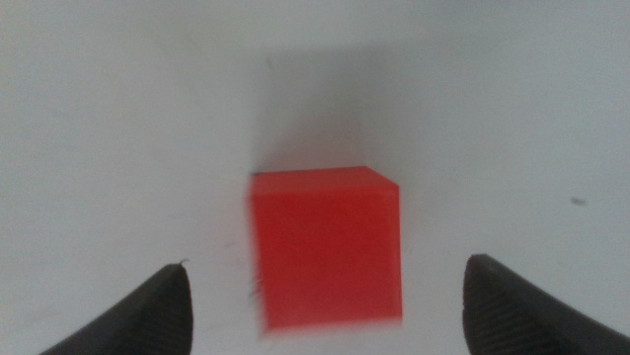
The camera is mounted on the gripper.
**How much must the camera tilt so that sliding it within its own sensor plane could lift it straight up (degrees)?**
79 deg

